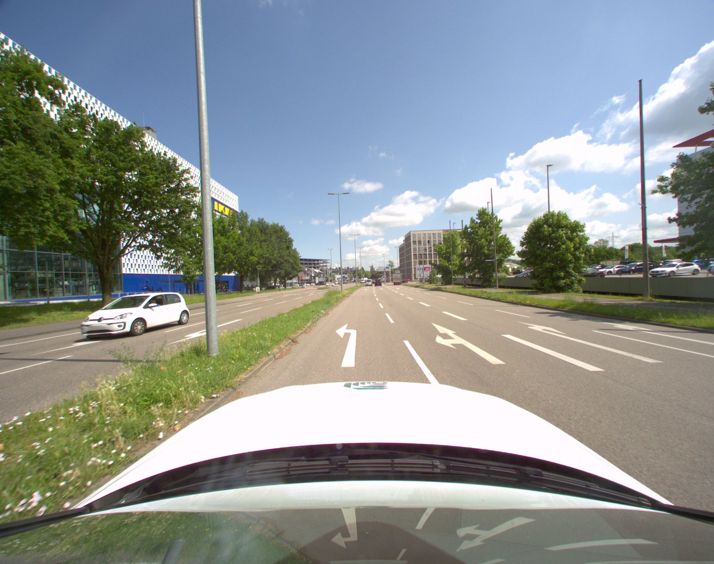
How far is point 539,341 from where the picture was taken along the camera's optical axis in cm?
660

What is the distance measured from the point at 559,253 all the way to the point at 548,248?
0.89 meters

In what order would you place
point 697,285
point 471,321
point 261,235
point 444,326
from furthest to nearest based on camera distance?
1. point 261,235
2. point 697,285
3. point 471,321
4. point 444,326

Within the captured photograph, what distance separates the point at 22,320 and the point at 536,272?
35270 mm

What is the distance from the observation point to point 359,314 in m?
12.8

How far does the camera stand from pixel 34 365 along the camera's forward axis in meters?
5.85

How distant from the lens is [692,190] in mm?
11709

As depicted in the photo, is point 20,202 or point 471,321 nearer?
point 471,321

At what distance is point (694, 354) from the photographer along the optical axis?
5335mm

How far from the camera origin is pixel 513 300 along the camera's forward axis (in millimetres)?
17530

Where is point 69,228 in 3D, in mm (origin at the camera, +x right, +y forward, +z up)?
(-17794, 16248, 3104)

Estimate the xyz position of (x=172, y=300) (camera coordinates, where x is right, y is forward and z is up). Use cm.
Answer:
(-799, 1128, -84)

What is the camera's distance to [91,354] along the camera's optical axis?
21.9 ft

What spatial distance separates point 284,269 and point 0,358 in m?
61.7

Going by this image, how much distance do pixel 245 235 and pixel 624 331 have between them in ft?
178

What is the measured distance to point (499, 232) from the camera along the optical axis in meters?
35.1

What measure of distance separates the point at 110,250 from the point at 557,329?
29.9 metres

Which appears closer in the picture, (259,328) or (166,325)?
(259,328)

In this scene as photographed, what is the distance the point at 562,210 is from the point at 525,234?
3153 mm

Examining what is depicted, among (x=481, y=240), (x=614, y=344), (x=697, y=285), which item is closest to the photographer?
(x=614, y=344)

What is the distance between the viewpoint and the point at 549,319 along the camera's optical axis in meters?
10.3

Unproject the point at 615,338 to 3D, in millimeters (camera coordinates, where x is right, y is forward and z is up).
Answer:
(6585, 6938, -1484)

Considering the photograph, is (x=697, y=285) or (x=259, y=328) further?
(x=697, y=285)
